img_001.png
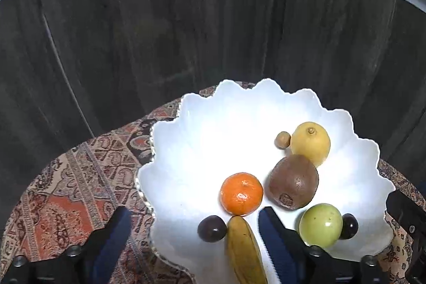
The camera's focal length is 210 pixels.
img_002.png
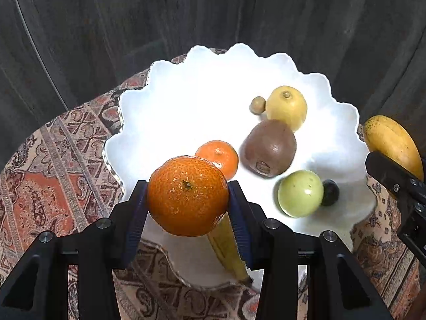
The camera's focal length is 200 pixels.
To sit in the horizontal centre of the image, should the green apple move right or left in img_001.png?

left

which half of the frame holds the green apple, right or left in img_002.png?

right

